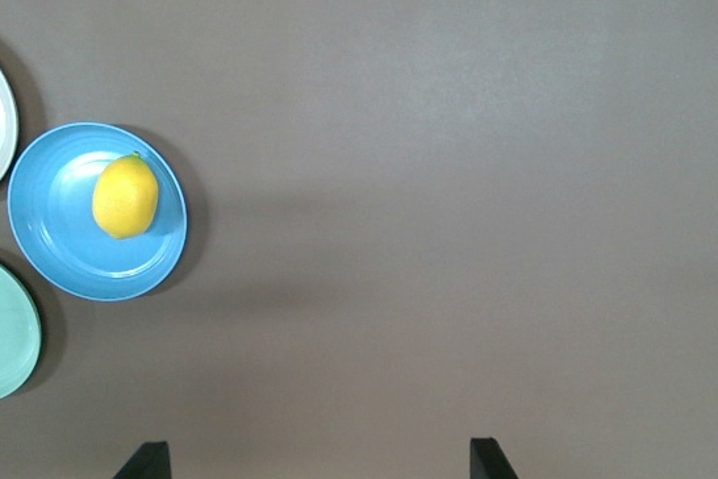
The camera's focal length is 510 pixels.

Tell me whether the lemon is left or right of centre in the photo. left
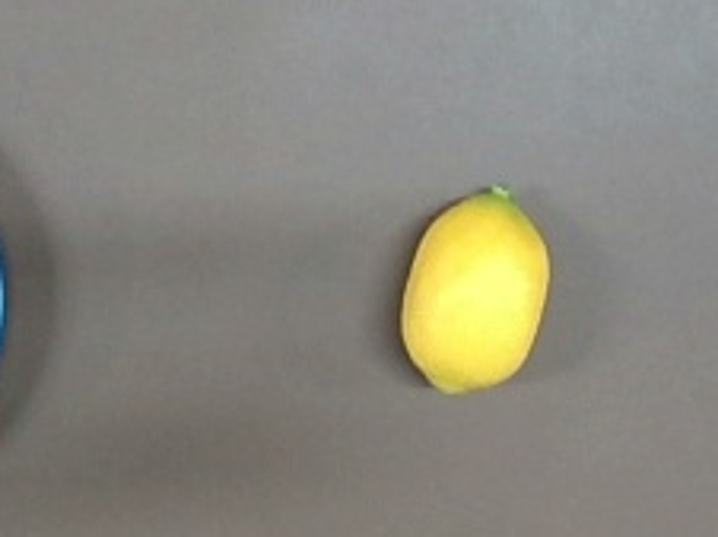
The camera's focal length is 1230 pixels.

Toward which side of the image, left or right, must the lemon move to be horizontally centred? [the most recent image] left
